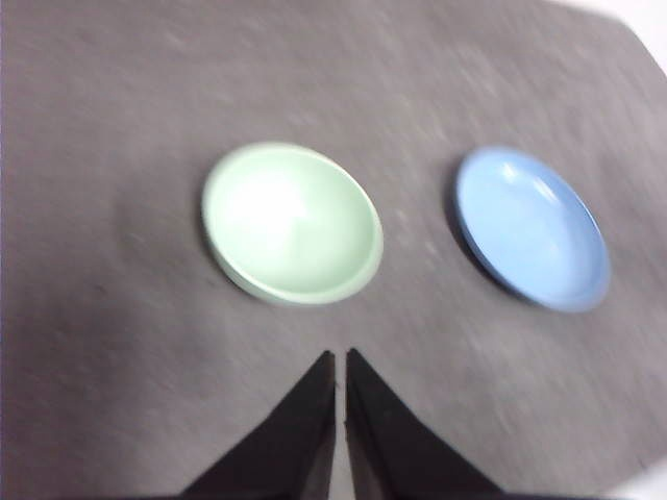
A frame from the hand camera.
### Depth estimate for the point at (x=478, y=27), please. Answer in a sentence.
The distance from the camera to the point at (x=478, y=27) is 74 centimeters.

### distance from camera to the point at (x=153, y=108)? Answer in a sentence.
The range from the camera to the point at (x=153, y=108) is 42 centimeters.

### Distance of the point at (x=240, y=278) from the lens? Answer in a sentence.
The point at (x=240, y=278) has a depth from the camera of 33 centimeters.

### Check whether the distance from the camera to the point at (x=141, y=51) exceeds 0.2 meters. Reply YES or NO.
YES.

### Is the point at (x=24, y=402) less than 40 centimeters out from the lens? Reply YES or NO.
YES.

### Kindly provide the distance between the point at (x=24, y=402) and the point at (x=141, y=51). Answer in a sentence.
In the real scene, the point at (x=24, y=402) and the point at (x=141, y=51) are separated by 32 centimeters, point to point.

